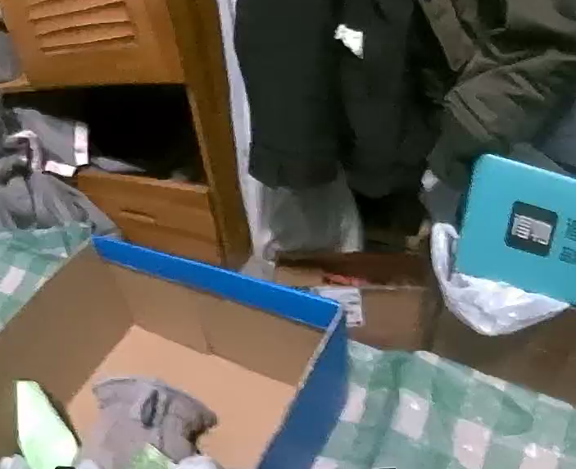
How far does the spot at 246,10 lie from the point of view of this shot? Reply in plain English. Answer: Somewhere near 57.5 cm.
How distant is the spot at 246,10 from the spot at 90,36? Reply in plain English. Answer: Roughly 33.9 cm.
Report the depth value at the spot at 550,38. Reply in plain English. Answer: Around 41.3 cm.
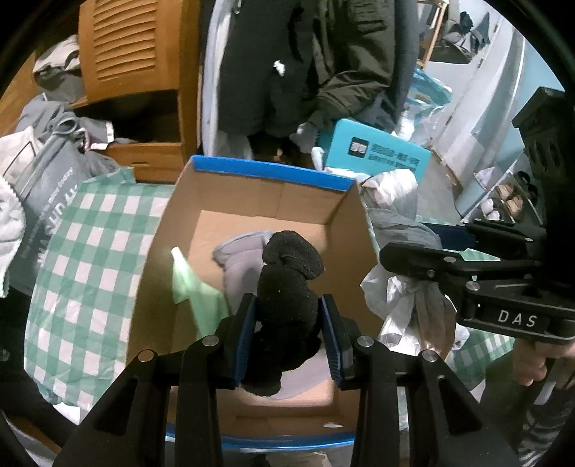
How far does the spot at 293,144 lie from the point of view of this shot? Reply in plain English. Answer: Somewhere near 81.9 cm.
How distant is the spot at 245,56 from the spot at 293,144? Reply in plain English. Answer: Roughly 47.0 cm.
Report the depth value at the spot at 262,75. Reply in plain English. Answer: Around 40.9 cm.
